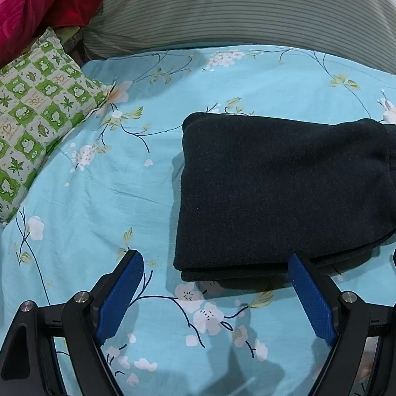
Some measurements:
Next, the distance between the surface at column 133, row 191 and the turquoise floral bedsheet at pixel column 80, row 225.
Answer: roughly 8 cm
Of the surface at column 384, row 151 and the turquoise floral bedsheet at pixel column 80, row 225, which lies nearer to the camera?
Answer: It looks like the surface at column 384, row 151 is nearer.
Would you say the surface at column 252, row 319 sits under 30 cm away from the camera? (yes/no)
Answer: Yes
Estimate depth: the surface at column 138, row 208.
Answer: I'd estimate 23 cm.
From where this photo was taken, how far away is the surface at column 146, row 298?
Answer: Depth: 18 cm.
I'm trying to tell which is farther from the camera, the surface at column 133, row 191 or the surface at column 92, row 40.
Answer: the surface at column 92, row 40
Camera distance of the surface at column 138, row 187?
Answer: Approximately 25 cm.
